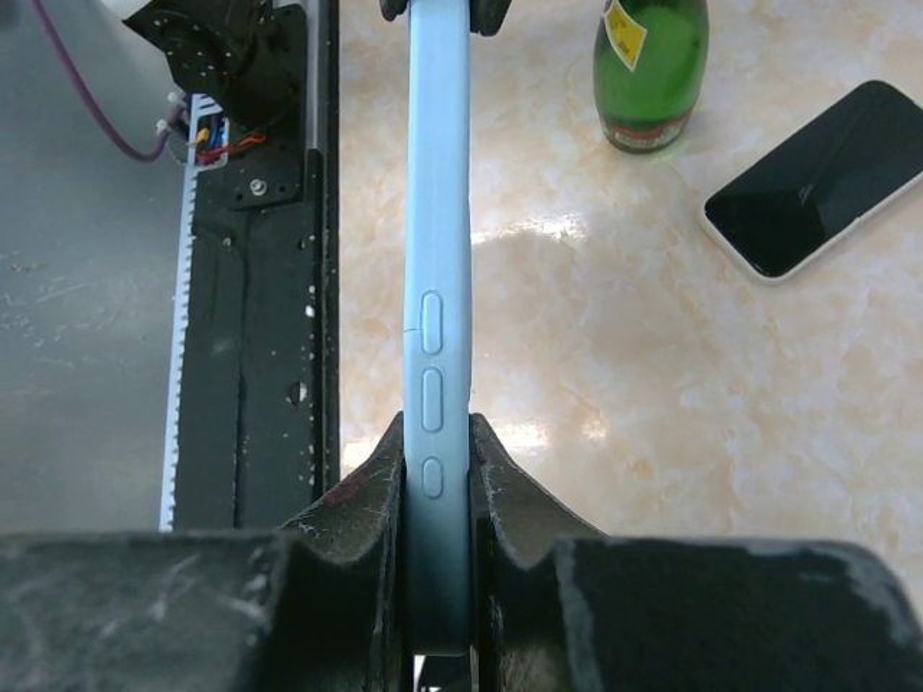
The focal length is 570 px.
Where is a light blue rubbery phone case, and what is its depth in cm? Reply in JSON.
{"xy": [437, 289], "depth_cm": 10.5}
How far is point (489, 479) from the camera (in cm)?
9.8
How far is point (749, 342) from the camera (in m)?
0.362
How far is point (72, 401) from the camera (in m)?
0.475
